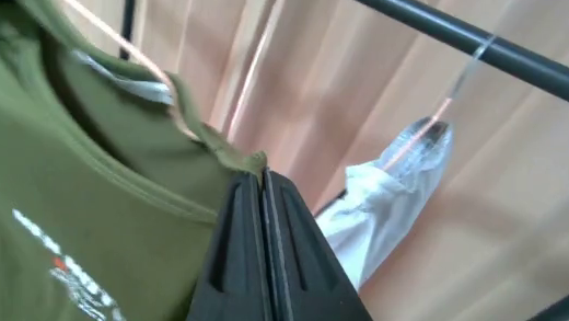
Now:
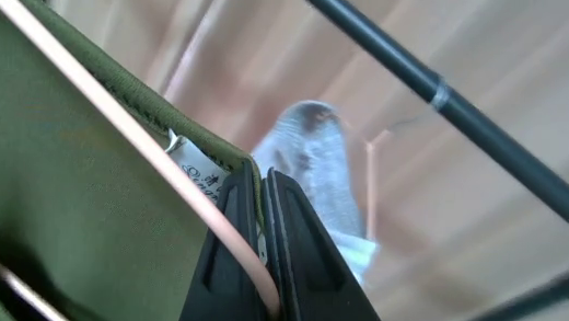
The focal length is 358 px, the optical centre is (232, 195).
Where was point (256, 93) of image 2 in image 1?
[317, 101]
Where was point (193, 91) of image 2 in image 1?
[257, 111]
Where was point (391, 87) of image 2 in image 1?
[454, 68]
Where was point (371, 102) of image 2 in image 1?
[435, 87]
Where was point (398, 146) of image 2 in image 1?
[473, 126]
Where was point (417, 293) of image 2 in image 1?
[525, 282]
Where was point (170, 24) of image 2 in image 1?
[230, 55]
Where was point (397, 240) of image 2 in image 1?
[490, 225]
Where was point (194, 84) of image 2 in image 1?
[258, 104]
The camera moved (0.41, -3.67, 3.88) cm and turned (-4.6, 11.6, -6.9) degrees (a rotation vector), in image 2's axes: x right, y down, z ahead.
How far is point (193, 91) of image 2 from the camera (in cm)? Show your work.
Match in image 1: (257, 111)
Lens distortion: small
Without the rotation = (257, 111) rotated by (4.6, -11.6, 6.9) degrees = (196, 79)
Parallax in y = 79 - 91 = -12 px
Pixels from centre = 79 - 195 = -116 px
Depth = (focal length * move down - pixels from centre * move ahead) / parallax = (358 * (-3.67) - (-116) * 3.88) / (-12) = (-1313.86 - (-450.08)) / (-12) = -863.78 / (-12) = 72.0 cm
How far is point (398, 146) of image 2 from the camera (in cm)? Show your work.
Match in image 1: (473, 126)
Lens distortion: small
Without the rotation = (473, 126) rotated by (4.6, -11.6, 6.9) degrees = (389, 128)
Parallax in y = 128 - 146 = -18 px
Pixels from centre = 128 - 195 = -67 px
Depth = (focal length * move down - pixels from centre * move ahead) / parallax = (358 * (-3.67) - (-67) * 3.88) / (-18) = (-1313.86 - (-259.96)) / (-18) = -1053.9 / (-18) = 58.6 cm
